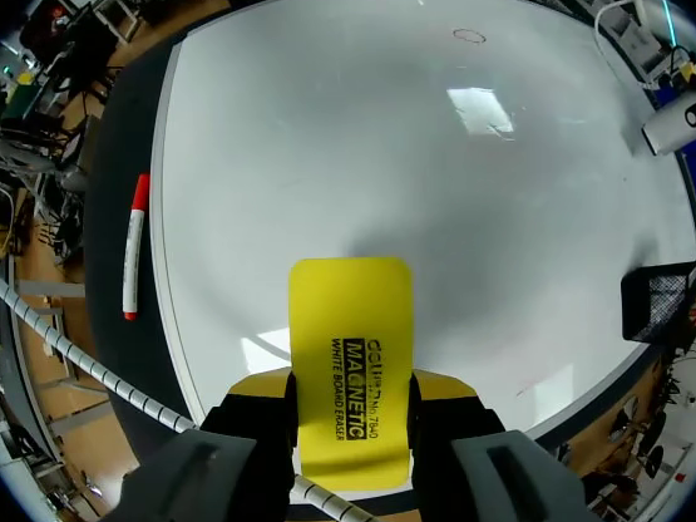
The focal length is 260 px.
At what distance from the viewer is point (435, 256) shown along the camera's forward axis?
18.0 cm

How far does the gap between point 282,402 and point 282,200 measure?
0.489 feet

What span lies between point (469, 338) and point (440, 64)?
9.85 inches

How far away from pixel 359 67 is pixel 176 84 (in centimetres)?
21.8

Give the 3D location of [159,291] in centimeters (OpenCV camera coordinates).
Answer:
(-16.5, 2.7, 18.9)

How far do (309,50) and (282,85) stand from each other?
0.055m

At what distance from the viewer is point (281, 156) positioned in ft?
0.632

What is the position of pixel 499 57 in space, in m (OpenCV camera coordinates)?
(0.170, -0.230, 0.194)

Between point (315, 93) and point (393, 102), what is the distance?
0.068 meters

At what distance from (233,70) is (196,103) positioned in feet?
0.172

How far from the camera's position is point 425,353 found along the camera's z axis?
0.572ft

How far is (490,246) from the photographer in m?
0.178

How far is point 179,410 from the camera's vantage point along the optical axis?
18.3 cm

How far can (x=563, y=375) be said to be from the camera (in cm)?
16.4

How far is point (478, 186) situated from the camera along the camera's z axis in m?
0.183

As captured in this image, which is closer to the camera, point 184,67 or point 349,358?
point 349,358

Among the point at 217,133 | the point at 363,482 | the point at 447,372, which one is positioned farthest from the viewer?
the point at 217,133

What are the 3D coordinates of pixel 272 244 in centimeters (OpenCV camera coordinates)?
(-5.5, -1.2, 18.6)

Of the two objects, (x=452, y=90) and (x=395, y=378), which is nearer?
(x=395, y=378)

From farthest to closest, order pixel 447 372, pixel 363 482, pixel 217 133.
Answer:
pixel 217 133
pixel 447 372
pixel 363 482

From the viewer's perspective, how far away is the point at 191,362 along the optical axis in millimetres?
182

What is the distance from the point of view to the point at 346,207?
7.32 inches

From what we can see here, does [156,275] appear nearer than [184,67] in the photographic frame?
Yes
